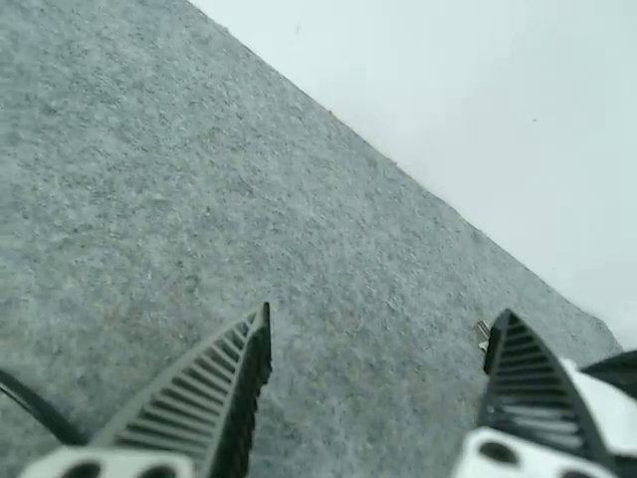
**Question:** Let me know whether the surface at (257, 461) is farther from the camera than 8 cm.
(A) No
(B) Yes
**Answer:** B

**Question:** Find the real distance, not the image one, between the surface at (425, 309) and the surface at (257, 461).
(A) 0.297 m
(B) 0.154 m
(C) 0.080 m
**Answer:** B

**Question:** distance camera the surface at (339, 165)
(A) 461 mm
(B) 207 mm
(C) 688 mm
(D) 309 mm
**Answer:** D

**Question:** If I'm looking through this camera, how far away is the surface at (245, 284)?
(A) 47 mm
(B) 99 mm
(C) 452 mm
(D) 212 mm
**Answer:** D

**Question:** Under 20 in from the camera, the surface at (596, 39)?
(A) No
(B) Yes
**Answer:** B

